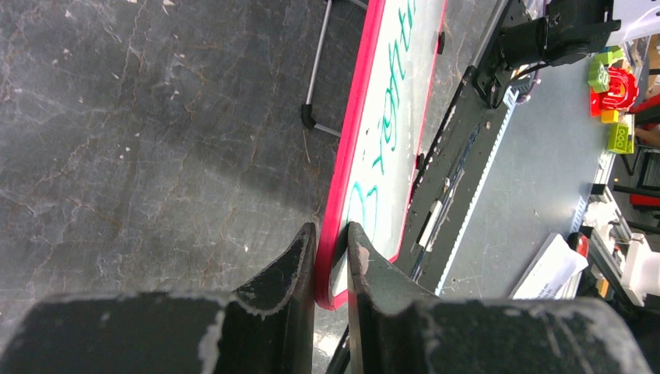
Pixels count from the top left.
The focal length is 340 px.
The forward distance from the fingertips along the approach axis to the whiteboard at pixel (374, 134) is 4.2 centimeters.
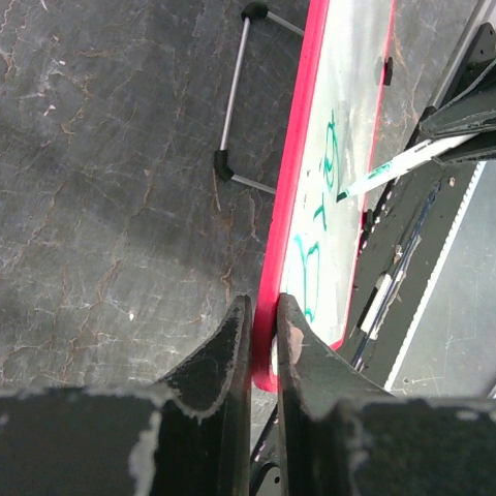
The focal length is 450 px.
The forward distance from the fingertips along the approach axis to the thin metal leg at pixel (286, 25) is 33.3 centimeters.
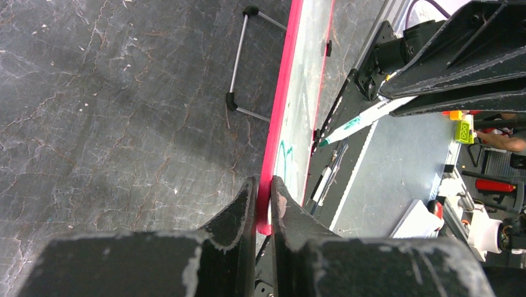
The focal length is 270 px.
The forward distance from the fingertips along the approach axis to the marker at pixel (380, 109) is 5.4 centimeters.
